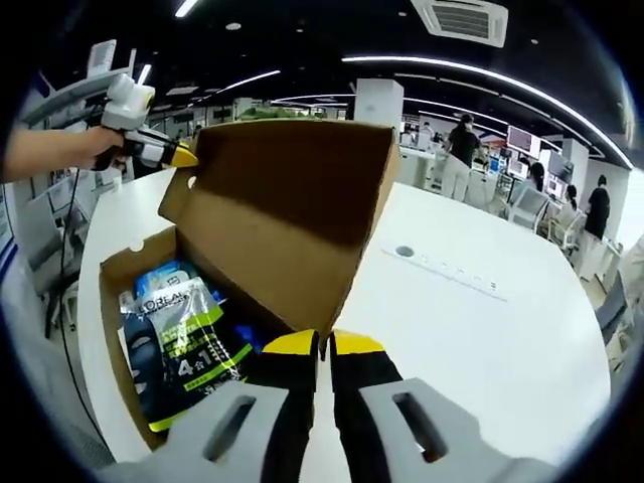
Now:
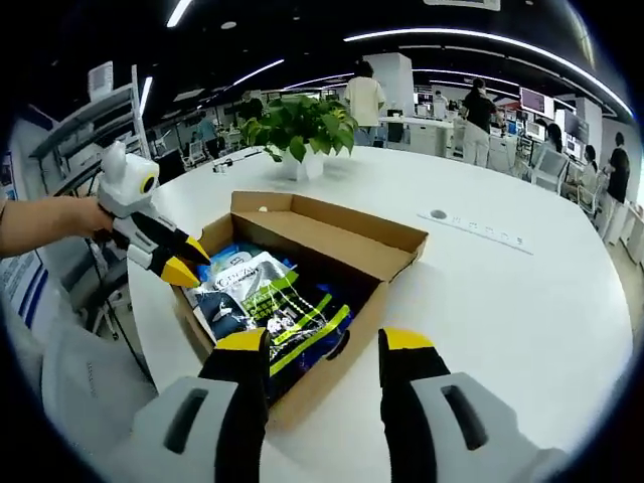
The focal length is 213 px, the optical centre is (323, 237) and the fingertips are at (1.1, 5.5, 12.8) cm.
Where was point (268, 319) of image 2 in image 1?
[181, 360]
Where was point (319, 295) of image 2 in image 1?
[239, 343]
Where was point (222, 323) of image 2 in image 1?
[140, 352]
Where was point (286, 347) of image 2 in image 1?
[194, 397]
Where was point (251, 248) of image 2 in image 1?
[189, 268]
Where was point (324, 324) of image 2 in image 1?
[238, 379]
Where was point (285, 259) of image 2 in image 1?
[215, 290]
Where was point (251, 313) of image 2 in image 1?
[166, 348]
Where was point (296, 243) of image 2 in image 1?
[225, 275]
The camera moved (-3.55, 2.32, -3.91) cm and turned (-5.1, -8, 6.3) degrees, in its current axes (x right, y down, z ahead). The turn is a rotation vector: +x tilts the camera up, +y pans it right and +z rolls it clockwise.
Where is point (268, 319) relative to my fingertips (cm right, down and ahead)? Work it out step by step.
Same point in image 1: (181, 360)
Lens distortion: too large to triangulate
Depth ≈ 19.2 cm
Right of the camera ≈ -5.3 cm
Down from the camera ≈ 8.0 cm
From the fingertips = (right, down, depth) - fingertips = (-5.3, 8.0, 19.2) - (1.1, 5.5, 12.8) = (-6.4, 2.5, 6.4) cm
Between the fingers? no
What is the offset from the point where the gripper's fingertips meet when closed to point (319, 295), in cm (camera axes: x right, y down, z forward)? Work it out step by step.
Same point in image 1: (239, 343)
Lens distortion: too large to triangulate
Depth ≈ 21.0 cm
Right of the camera = (x - centre x) · depth / focal length = (319 - 323) · 21.0 / 213 = -0.4 cm
Down from the camera = (y - centre y) · depth / focal length = (295 - 237) · 21.0 / 213 = 5.7 cm
From the fingertips = (right, down, depth) - fingertips = (-0.4, 5.7, 21.0) - (1.1, 5.5, 12.8) = (-1.5, 0.2, 8.2) cm
Between the fingers? no
